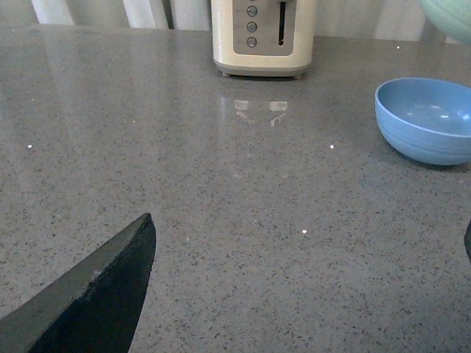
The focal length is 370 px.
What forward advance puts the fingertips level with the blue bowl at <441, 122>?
33.1 centimetres
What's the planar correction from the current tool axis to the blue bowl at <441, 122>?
Right: 19.9 centimetres; down: 12.9 centimetres
